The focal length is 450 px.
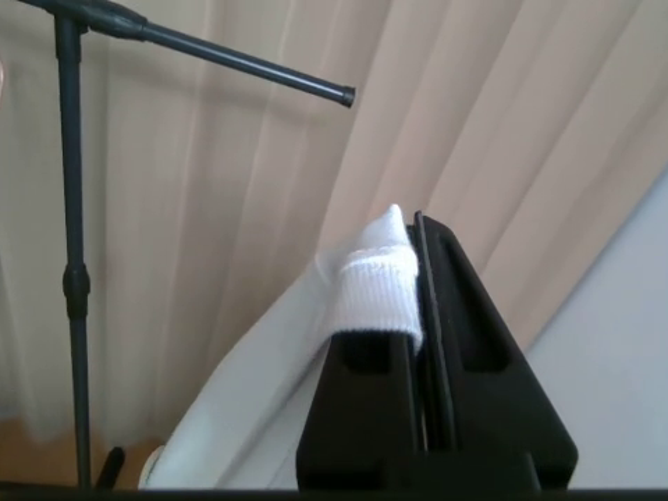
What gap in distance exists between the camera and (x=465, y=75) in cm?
71.8

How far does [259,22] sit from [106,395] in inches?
38.61

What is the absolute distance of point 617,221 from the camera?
0.86m

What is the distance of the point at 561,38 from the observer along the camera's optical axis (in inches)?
26.54

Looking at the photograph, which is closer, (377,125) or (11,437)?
(377,125)

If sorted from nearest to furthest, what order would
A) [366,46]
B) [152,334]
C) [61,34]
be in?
[61,34], [366,46], [152,334]

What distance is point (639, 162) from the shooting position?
2.595ft

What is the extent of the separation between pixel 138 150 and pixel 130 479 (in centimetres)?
91.6

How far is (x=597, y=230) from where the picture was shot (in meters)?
0.88

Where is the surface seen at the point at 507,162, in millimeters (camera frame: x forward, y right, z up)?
(801, 315, 161)

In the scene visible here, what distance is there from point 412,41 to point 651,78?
0.41 meters

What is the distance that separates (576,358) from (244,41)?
2.961 ft

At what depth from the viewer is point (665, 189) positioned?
0.80m

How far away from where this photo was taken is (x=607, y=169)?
0.80m

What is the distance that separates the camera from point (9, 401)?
1.30 metres

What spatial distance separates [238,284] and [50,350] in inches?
20.51

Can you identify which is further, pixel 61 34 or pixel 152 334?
pixel 152 334

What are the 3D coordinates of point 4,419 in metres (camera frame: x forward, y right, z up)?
(1.322, -0.905, -0.467)

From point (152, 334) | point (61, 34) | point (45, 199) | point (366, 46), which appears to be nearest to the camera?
point (61, 34)

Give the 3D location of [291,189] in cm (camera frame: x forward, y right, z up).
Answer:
(86.5, -7.8, 11.4)

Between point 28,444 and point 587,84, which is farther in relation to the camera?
point 28,444

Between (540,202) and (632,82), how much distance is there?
0.25 m

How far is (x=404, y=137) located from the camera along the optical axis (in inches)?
30.93
